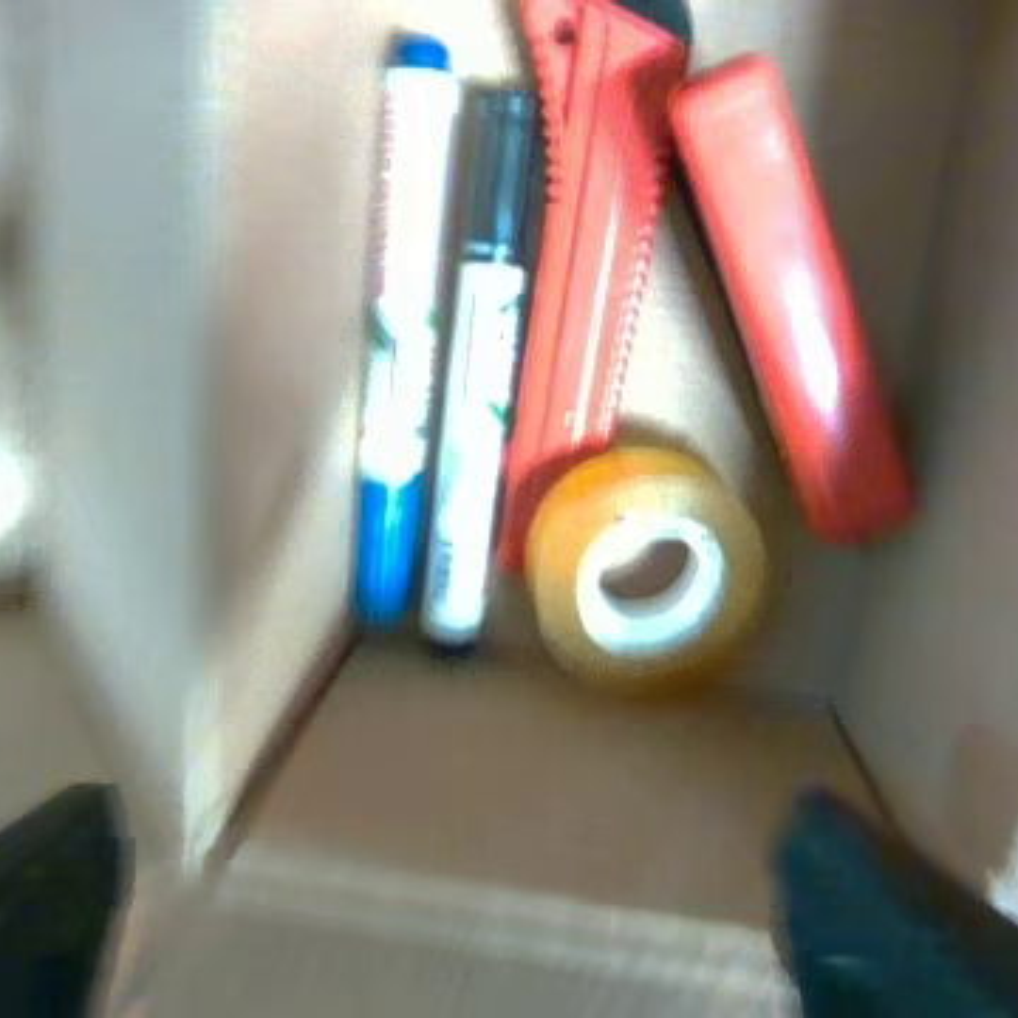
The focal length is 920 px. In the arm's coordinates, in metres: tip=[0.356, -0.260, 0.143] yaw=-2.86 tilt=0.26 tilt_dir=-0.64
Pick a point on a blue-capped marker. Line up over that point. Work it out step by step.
Blue-capped marker: pixel (419, 83)
Going straight down, the gripper lands at: (527, 508)
Error right in the image ≈ -0.027 m
Error up in the image ≈ 0.098 m
Image right, in the arm's axes = (cos(yaw), sin(yaw)) = (cos(-2.86), sin(-2.86)) = (-0.961, -0.278)
Image up, in the arm's axes = (-sin(yaw), cos(yaw)) = (0.278, -0.961)
Move = error right × image right + error up × image up = -0.027 × (-0.961, -0.278) + 0.098 × (0.278, -0.961) = (0.053, -0.087) m
Goal = tip + move = (0.356, -0.260) + (0.053, -0.087) = (0.409, -0.347) m
Distance to move = √(0.053² + (-0.087)²) = 0.102 m
Lined up before the move (within 0.02 m)? 0.102 ≥ 0.02, so no
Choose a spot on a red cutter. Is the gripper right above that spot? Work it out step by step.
Red cutter: pixel (609, 52)
Going straight down, the gripper lands at: (527, 508)
Error right in the image ≈ 0.015 m
Error up in the image ≈ 0.105 m
Image right, in the arm's axes = (cos(yaw), sin(yaw)) = (cos(-2.86), sin(-2.86)) = (-0.961, -0.278)
Image up, in the arm's axes = (-sin(yaw), cos(yaw)) = (0.278, -0.961)
Move = error right × image right + error up × image up = 0.015 × (-0.961, -0.278) + 0.105 × (0.278, -0.961) = (0.015, -0.105) m
Goal = tip + move = (0.356, -0.260) + (0.015, -0.105) = (0.371, -0.365) m
Distance to move = √(0.015² + (-0.105)²) = 0.106 m
Lined up (within 0.02 m)? 0.106 ≥ 0.02, so no
